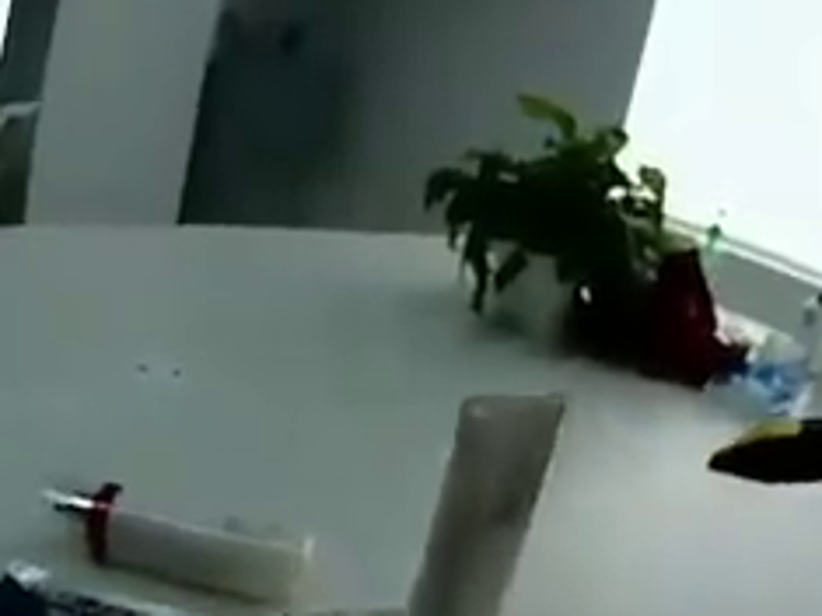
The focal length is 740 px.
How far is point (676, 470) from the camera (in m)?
0.748
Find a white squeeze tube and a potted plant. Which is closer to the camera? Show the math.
White squeeze tube: at (505, 439), depth ≈ 26.9 cm
Potted plant: at (557, 232), depth ≈ 103.8 cm
Comparison: 26.9 < 103.8
Answer: white squeeze tube
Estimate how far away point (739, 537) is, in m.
0.630
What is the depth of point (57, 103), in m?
2.447
